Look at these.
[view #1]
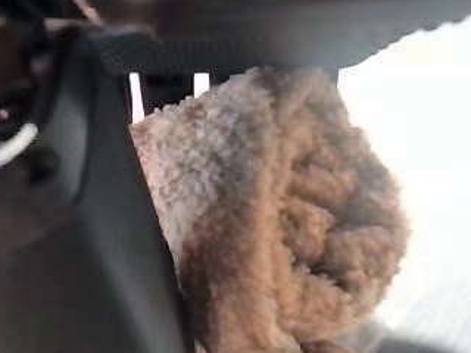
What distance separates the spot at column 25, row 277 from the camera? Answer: 0.060 m
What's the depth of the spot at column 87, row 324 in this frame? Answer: 0.068 m
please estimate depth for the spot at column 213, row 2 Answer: 0.059 m
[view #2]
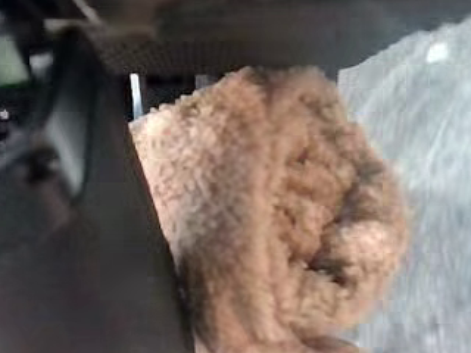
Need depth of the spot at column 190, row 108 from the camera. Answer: 0.084 m
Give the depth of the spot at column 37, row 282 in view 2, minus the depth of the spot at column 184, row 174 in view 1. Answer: -0.023 m
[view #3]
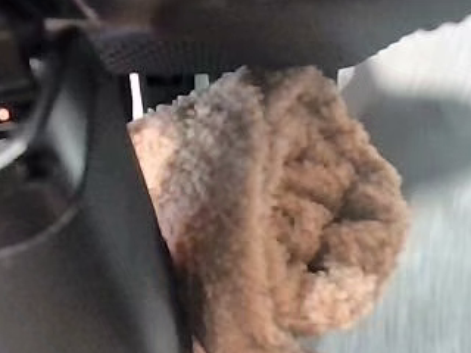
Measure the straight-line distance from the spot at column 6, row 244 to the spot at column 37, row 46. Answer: 0.028 m
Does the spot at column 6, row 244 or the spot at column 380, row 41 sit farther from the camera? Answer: The spot at column 380, row 41
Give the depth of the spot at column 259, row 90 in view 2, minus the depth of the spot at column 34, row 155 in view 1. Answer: 0.026 m
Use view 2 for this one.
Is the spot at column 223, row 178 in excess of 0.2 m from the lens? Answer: No
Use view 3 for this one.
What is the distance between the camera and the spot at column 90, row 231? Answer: 0.065 m
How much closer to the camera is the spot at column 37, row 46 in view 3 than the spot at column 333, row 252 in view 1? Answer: 0.024 m
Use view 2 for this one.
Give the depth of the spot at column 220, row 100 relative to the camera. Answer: 0.079 m
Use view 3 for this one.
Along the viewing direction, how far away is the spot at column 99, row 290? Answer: 0.071 m
